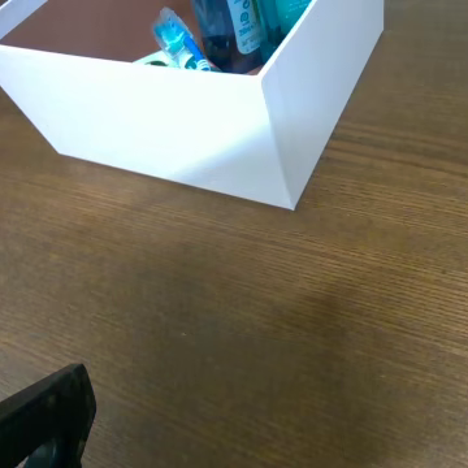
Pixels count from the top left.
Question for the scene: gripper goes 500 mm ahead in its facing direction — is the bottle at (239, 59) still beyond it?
no
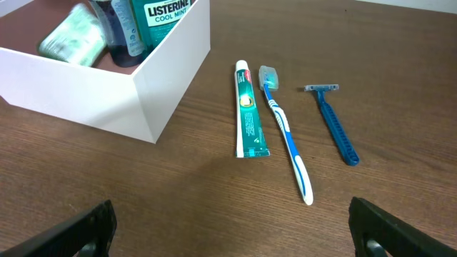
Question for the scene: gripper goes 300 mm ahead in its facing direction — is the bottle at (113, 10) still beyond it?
no
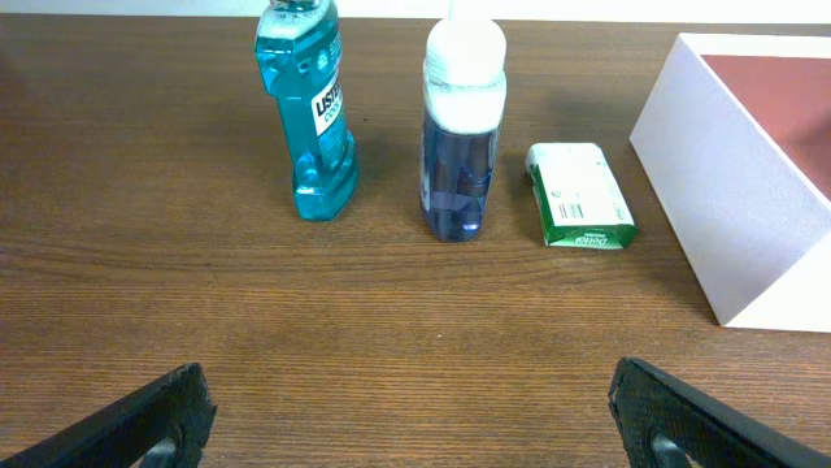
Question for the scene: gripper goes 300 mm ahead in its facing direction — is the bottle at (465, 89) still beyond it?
no
